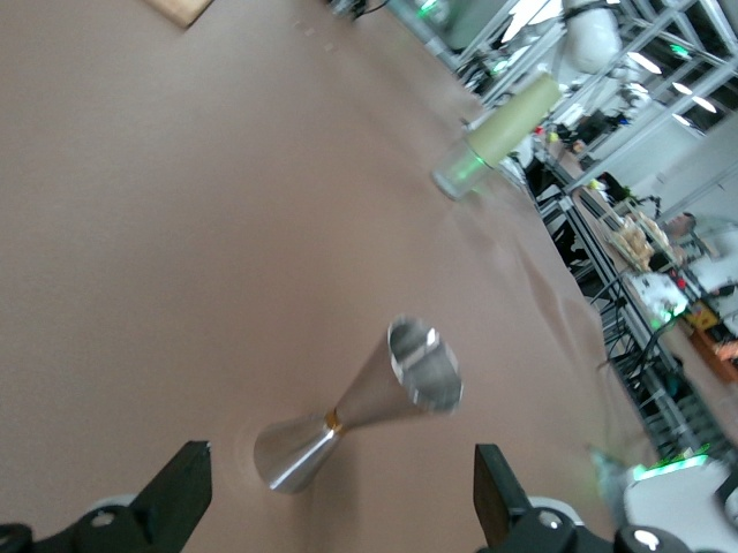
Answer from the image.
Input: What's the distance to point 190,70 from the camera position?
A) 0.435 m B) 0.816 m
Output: A
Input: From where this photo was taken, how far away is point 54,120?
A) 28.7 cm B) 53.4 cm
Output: A
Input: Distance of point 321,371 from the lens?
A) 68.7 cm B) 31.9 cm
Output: B
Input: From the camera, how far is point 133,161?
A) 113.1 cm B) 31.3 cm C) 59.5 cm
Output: B
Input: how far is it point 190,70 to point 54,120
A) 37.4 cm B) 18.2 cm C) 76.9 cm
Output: B
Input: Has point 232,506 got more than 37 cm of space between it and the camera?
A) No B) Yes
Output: A
